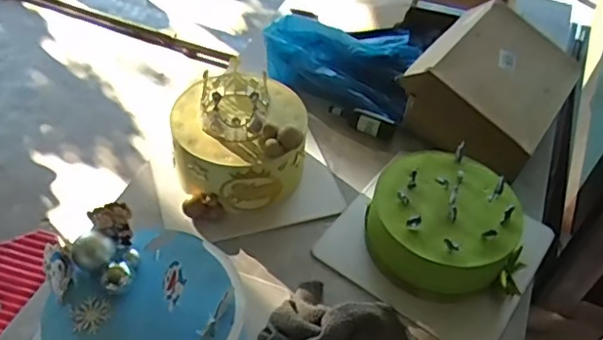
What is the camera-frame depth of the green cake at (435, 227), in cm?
79.1
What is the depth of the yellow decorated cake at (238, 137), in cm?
84.8
